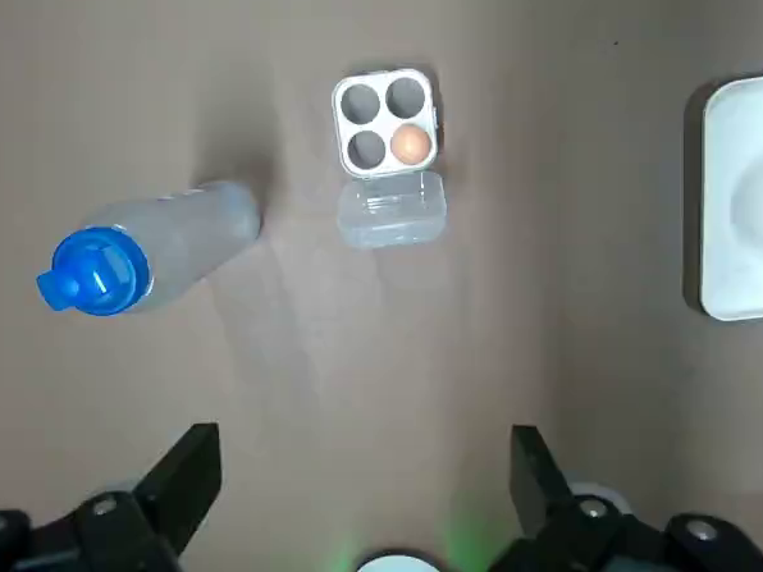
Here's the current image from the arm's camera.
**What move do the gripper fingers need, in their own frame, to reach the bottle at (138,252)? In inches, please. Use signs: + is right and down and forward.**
(-6.8, -1.6, 7.6)

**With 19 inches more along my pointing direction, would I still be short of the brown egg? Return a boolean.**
false

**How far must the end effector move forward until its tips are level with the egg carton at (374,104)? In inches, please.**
15.3

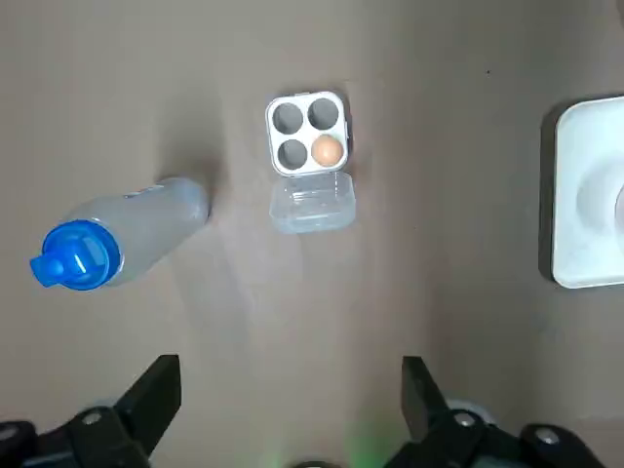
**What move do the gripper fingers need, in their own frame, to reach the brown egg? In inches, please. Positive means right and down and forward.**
(0.8, -4.8, 13.4)

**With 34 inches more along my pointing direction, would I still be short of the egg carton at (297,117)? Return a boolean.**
false

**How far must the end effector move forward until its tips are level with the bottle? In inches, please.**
6.9

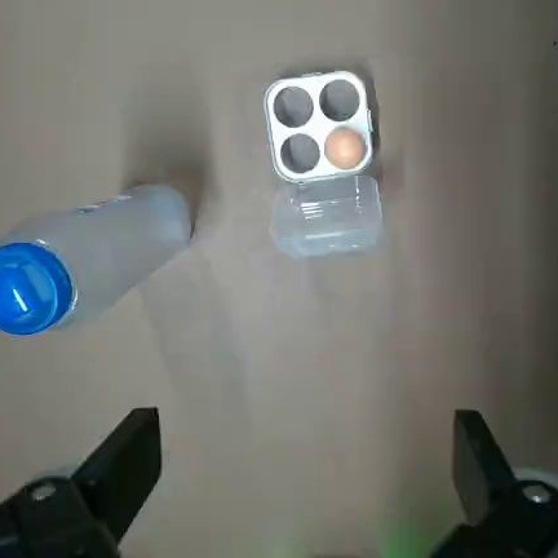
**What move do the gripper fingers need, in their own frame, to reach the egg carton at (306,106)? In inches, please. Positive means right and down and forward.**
(-1.1, -6.1, 14.9)

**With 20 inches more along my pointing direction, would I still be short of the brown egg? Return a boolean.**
false

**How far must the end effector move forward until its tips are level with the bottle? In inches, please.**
7.1

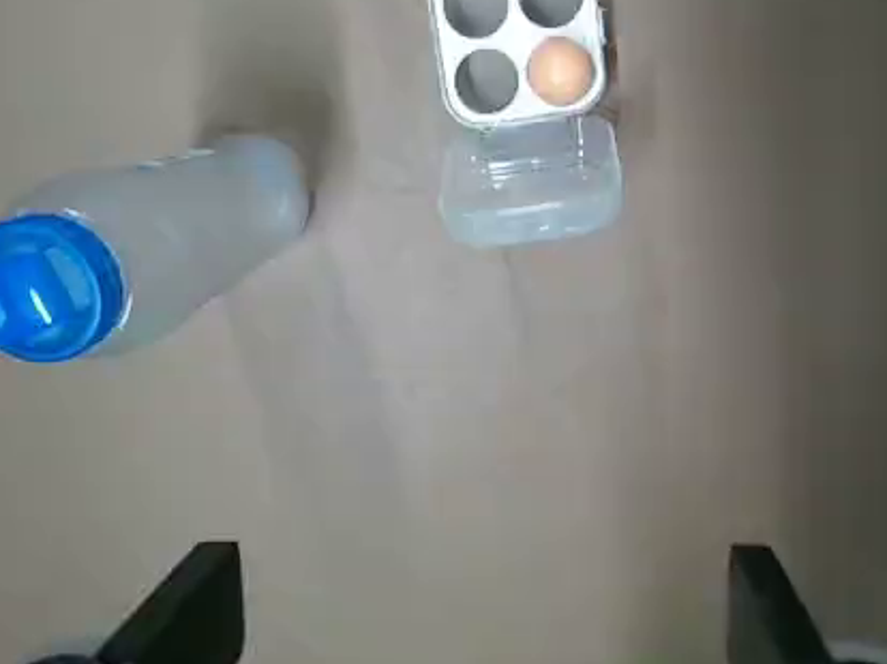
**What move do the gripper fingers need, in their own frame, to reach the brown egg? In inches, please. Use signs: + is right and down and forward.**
(0.6, -5.4, 14.0)

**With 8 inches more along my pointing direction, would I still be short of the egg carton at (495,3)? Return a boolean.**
true

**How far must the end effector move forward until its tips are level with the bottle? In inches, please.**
7.5

